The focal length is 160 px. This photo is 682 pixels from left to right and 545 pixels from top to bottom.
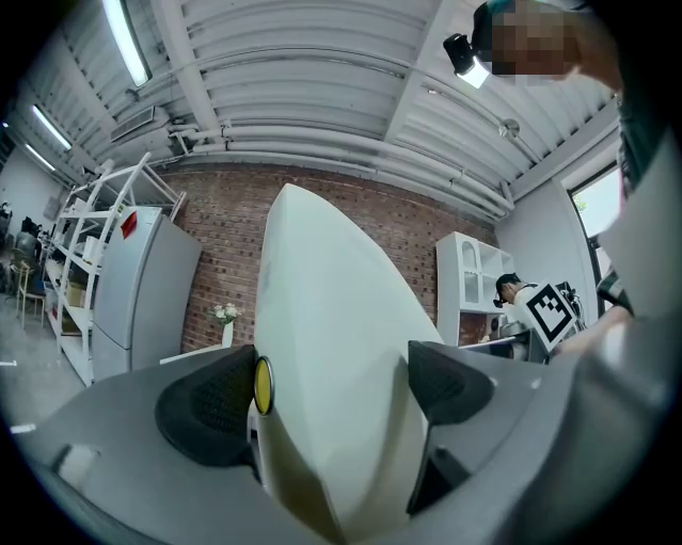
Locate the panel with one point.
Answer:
(330, 351)

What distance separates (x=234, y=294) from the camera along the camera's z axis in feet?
3.708

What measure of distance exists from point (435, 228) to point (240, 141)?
7.296ft

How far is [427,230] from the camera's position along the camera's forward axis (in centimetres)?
153.1

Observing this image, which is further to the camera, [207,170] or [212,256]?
[207,170]

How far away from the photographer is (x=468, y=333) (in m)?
1.362

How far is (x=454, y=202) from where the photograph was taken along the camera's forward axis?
1.692 meters

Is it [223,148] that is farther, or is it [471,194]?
[471,194]

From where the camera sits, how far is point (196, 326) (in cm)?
101.5

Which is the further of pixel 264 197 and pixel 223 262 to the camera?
pixel 264 197

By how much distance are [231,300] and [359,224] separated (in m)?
1.265

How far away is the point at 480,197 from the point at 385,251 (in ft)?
4.591

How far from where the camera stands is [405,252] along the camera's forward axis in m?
1.429

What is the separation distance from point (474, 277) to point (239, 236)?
2.040m

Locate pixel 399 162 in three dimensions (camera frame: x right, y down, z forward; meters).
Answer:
(0.570, -1.058, 1.323)

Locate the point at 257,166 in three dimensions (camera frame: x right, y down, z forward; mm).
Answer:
(-897, -1146, 1432)

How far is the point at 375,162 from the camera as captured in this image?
1.314m

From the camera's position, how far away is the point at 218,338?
3.381ft
